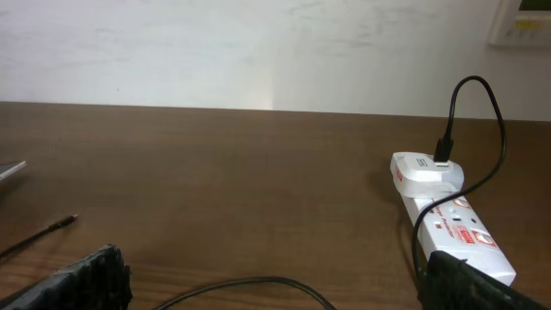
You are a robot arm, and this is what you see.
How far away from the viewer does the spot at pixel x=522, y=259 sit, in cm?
Somewhere near 31.3 centimeters.
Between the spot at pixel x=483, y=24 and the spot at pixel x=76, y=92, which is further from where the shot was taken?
The spot at pixel x=76, y=92 lies farther out.
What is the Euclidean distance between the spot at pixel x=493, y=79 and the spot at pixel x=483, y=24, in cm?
Around 10.5 centimeters, point to point.
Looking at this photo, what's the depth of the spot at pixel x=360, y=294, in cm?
The depth is 27.8 centimeters.
